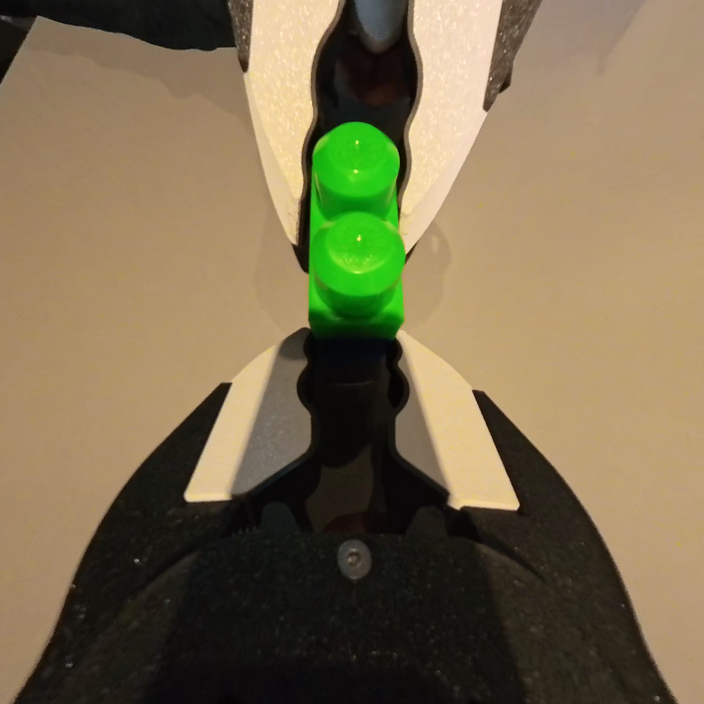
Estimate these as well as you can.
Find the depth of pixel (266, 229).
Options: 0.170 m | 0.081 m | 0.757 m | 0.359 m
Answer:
0.170 m
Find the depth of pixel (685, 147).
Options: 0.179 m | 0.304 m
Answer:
0.179 m
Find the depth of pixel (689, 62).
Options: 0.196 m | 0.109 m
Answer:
0.196 m
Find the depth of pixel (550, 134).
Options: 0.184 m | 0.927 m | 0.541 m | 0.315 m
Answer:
0.184 m
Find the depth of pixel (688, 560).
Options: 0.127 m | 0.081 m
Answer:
0.127 m
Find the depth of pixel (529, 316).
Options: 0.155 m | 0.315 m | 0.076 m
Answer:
0.155 m
